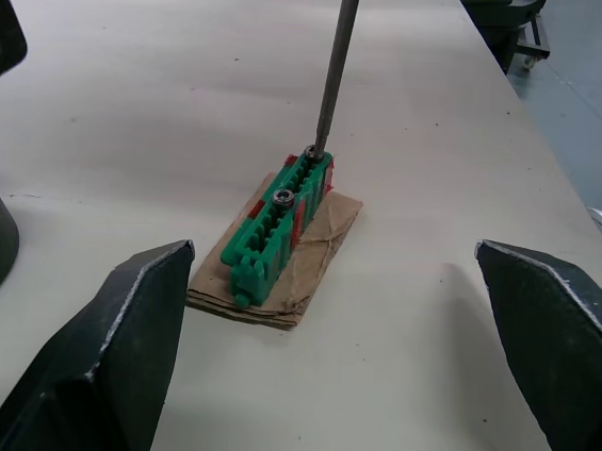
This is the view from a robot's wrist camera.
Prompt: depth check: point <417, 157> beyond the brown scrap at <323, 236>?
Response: yes

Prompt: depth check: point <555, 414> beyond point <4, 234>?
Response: no

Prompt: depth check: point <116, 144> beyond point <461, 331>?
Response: yes

